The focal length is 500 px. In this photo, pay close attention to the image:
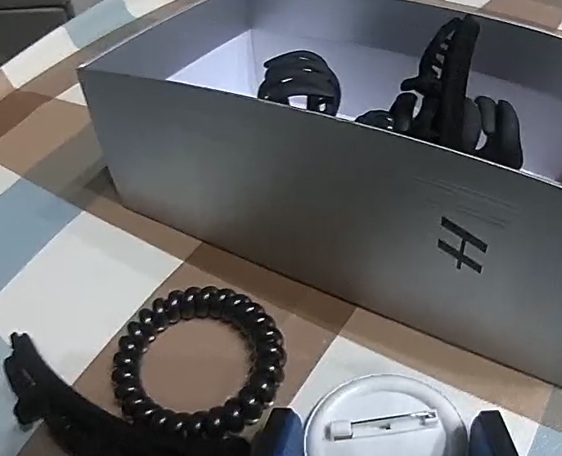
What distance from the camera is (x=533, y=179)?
91 millimetres

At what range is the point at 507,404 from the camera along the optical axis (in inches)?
4.77

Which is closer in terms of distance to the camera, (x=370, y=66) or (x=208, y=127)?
(x=208, y=127)

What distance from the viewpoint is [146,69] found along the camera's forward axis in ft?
0.624

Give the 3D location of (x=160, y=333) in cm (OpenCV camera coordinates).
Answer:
(-3.9, 3.2, 15.4)

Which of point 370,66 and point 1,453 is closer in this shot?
point 1,453

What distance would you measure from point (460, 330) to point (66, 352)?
0.412ft

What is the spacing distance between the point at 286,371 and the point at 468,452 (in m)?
0.055

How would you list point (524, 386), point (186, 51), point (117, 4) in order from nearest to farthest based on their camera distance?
1. point (524, 386)
2. point (186, 51)
3. point (117, 4)

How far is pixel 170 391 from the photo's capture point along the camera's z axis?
0.139 metres

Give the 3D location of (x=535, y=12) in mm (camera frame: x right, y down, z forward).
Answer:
(194, -183, 347)

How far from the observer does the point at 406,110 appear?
0.152 meters

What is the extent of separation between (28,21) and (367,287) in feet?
1.527

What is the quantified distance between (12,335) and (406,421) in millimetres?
131

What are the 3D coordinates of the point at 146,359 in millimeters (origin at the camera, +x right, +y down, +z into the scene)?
(-43, 39, 148)

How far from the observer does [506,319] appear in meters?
0.118

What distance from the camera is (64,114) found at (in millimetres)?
286

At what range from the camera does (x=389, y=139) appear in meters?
0.107

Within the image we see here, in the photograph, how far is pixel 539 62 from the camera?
15.9 cm

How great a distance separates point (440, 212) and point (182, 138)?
81mm

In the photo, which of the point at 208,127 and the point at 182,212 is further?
the point at 182,212

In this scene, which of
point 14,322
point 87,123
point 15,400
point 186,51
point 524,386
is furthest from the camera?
point 87,123

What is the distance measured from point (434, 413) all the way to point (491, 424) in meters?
0.022
